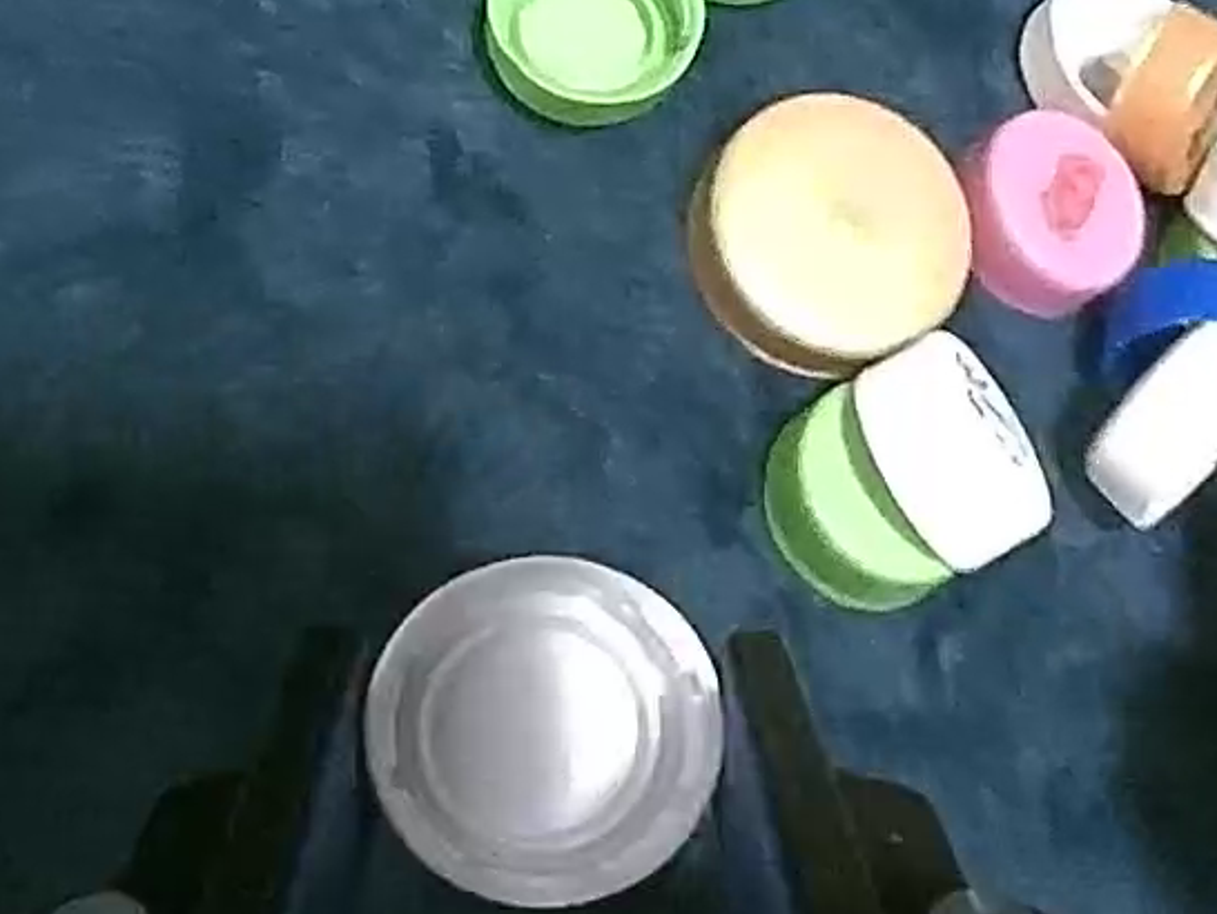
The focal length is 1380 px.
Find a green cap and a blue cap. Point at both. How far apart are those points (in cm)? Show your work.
Green cap: pixel (594, 12), depth ≈ 18.6 cm
Blue cap: pixel (1177, 295), depth ≈ 18.1 cm
Difference in the image plane ≈ 9.1 cm
Depth difference = 18.6 - 18.1 = 0.5 cm
Total distance = sqrt(difference in the image plane^2 + depth difference^2) = sqrt(9.1^2 + 0.5^2) = 9.1 cm
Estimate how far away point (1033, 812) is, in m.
0.170
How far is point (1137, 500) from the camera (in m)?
0.176
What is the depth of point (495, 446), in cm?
17.3
